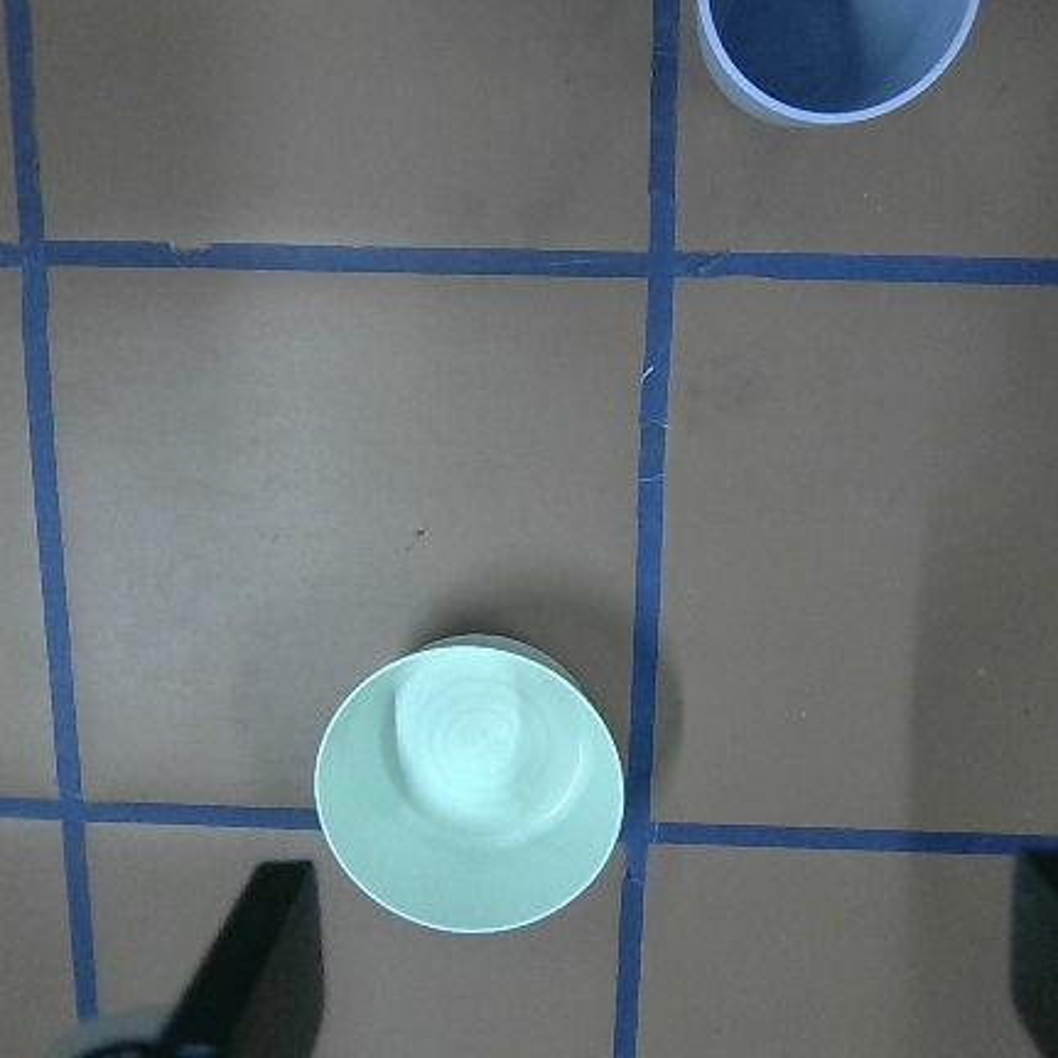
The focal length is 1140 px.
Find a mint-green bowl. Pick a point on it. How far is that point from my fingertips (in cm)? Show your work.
Where the fingertips would meet: at (658, 879), depth ≈ 16.0 cm
Mint-green bowl: at (467, 776), depth ≈ 48.4 cm
Ahead = object depth - fingertip depth = 48.4 - 16.0 = 32.4 cm
Right of the fingertips ≈ -5.7 cm
Down from the fingertips ≈ 7.3 cm
Total distance = √(ahead² + right² + down²) = √(32.4² + (-5.7)² + 7.3²) = 33.7 cm
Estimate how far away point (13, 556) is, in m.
0.47
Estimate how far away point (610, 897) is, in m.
0.49
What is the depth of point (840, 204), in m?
0.43
